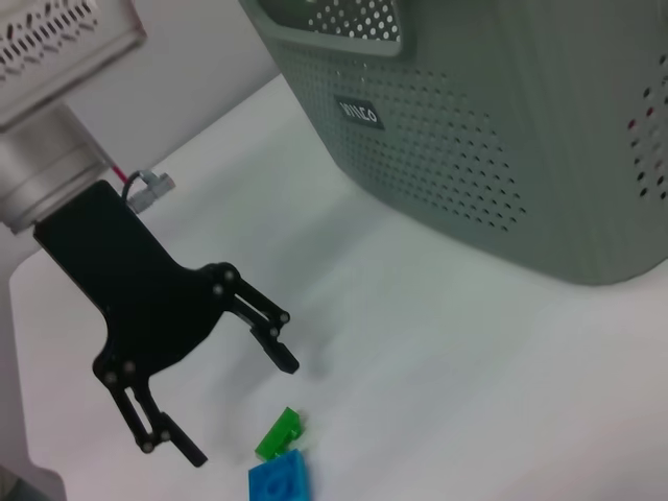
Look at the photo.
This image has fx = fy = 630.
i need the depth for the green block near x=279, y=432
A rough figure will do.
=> ~37 cm
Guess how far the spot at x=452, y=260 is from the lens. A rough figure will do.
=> ~43 cm
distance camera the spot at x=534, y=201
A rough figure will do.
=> ~33 cm
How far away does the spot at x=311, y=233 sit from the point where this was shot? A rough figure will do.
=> ~54 cm
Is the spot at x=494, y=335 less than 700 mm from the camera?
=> yes
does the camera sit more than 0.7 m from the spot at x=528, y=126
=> no
